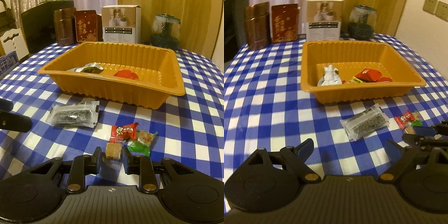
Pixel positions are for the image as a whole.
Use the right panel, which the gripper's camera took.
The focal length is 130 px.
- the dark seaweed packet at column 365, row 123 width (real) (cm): 4.2
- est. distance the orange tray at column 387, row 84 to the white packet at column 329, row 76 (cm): 12.5
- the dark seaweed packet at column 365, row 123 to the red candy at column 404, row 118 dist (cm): 9.1
